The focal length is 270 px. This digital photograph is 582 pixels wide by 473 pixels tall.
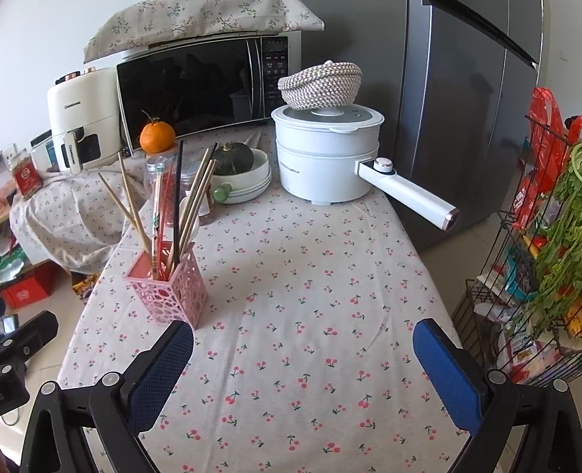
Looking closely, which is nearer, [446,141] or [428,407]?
[428,407]

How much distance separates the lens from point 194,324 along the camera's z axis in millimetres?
328

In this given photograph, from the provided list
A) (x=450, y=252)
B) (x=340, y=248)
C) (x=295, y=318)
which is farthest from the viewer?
(x=450, y=252)

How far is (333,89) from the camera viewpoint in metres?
0.437

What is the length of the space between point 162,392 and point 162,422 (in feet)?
0.787

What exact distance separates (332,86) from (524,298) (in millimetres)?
490

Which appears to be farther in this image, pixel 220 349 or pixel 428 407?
pixel 220 349

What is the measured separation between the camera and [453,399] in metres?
0.063

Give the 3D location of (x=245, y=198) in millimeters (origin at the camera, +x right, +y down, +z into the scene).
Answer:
(-96, -81, 550)

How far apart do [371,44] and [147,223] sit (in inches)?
27.55

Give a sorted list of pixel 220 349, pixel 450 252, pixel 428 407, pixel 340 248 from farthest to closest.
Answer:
pixel 450 252 > pixel 340 248 > pixel 220 349 > pixel 428 407

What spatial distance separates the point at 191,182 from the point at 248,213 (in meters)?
0.138

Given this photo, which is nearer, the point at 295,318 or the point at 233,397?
the point at 233,397

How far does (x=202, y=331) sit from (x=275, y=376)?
0.118 metres

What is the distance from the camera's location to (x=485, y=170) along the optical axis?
74.8 centimetres

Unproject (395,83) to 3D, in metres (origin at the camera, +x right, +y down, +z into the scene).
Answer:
(0.243, -0.370, 0.520)

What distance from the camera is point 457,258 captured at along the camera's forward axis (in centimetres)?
82.0

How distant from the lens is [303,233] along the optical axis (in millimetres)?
486

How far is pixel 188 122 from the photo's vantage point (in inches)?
23.77

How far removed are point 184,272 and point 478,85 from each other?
813 millimetres

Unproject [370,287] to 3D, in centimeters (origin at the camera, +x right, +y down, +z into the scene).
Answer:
(11.9, 7.6, 38.1)

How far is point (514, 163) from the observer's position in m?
0.847

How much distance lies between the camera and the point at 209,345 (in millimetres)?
313
